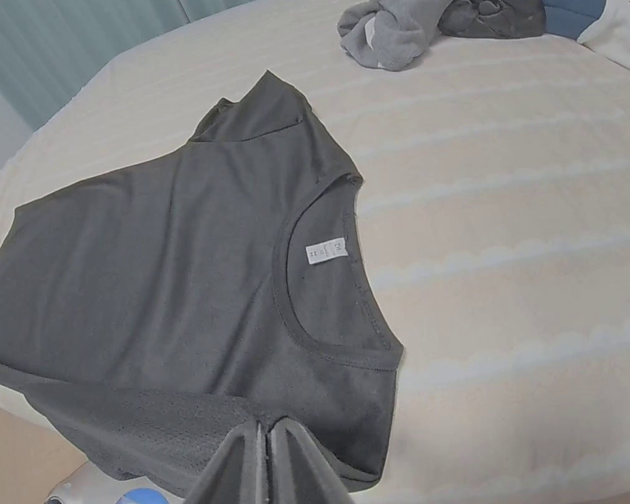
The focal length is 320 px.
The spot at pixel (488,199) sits 264 mm from the camera.
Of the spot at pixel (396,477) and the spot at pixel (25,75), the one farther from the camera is the spot at pixel (25,75).
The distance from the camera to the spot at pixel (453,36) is 469 mm.
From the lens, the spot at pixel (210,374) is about 211 mm away.
